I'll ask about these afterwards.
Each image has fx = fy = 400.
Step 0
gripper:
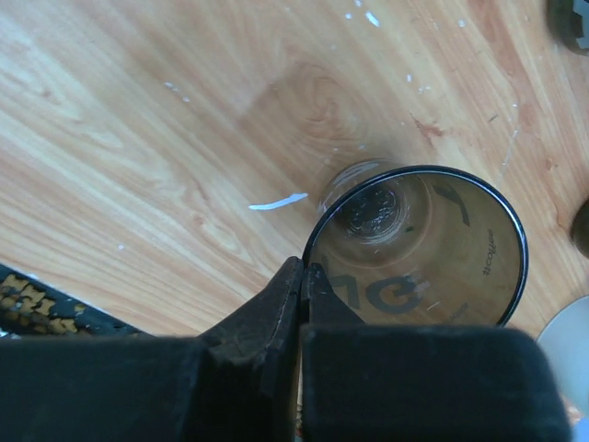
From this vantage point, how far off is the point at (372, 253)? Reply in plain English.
From the viewpoint of this photo, the point at (372, 253) is 20.5 cm away.
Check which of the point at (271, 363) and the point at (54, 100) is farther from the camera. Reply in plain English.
Measured from the camera, the farther of the point at (271, 363) and the point at (54, 100) is the point at (54, 100).
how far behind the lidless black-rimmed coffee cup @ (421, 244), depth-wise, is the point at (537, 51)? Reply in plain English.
The point at (537, 51) is more remote from the camera than the lidless black-rimmed coffee cup @ (421, 244) by 3.2 cm.
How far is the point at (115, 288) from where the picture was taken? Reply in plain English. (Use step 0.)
Along the camera's viewing axis, the point at (115, 288) is 22.0 cm out.
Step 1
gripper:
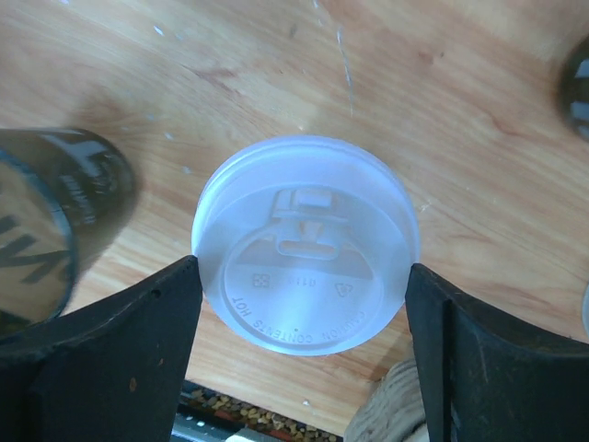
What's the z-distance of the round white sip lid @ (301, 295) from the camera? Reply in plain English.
From where the picture was taken, the round white sip lid @ (301, 295) is about 14.0 cm away.
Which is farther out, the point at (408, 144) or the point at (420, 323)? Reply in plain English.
Comparing the point at (420, 323) and the point at (408, 144), the more distant object is the point at (408, 144).
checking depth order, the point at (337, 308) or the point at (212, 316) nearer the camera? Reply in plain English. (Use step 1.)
Of the two, the point at (337, 308) and the point at (212, 316), the one nearest the camera is the point at (337, 308).
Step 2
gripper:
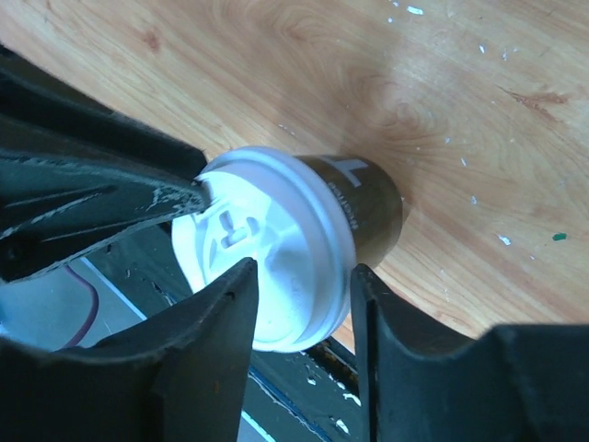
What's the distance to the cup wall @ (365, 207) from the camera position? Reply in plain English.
The cup wall @ (365, 207) sits 18.3 cm from the camera.
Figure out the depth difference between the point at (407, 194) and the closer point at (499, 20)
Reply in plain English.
The depth offset of the point at (407, 194) relative to the point at (499, 20) is 5.2 cm.
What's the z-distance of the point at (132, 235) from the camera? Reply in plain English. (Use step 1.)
The point at (132, 235) lies at roughly 25.1 cm from the camera.
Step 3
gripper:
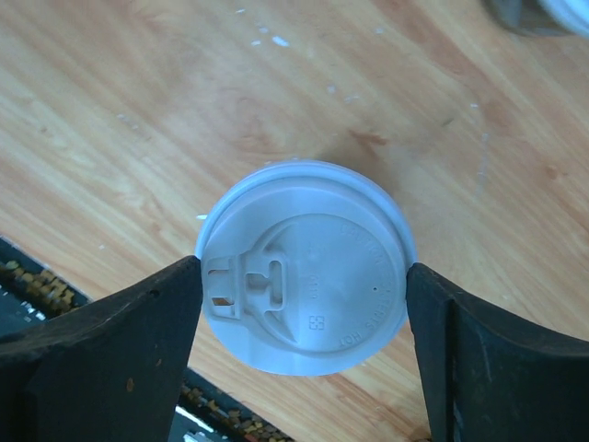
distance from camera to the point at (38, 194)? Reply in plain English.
Looking through the camera, the point at (38, 194) is about 26.0 cm away.
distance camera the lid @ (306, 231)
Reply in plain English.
The lid @ (306, 231) lies at roughly 14.0 cm from the camera.
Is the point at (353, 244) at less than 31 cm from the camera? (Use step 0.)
yes
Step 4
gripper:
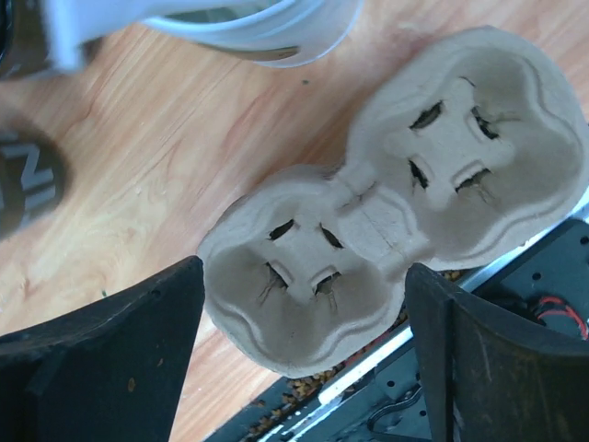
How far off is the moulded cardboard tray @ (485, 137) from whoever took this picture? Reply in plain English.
Along the camera's viewing axis, the moulded cardboard tray @ (485, 137) is 21.5 cm out.
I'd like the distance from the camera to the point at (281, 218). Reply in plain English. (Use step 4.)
The photo places the point at (281, 218) at a depth of 22.7 cm.
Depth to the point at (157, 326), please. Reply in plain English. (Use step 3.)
The range from the camera to the point at (157, 326) is 10.9 cm.
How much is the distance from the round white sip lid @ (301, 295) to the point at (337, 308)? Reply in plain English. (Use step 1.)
Taking depth into account, the round white sip lid @ (301, 295) and the point at (337, 308) are 1.4 cm apart.
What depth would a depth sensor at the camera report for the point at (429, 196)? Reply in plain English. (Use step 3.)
The z-distance from the camera to the point at (429, 196) is 23.8 cm.
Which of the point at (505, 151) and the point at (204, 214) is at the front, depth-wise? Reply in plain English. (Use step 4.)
Looking at the point at (505, 151) and the point at (204, 214), what sits nearer the lens is the point at (505, 151).
